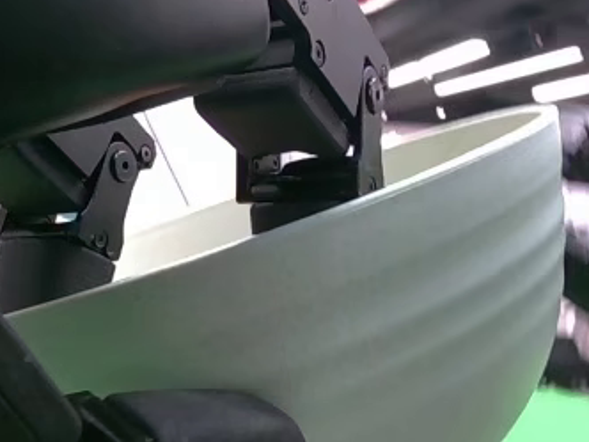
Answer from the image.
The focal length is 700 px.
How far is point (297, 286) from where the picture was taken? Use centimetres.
10.6 centimetres or so.
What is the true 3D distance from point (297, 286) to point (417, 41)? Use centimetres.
Straight line: 608.9 centimetres.
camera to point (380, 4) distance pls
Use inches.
Roughly 214.2 inches from the viewpoint.
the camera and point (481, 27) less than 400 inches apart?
yes
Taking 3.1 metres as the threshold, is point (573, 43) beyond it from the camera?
yes
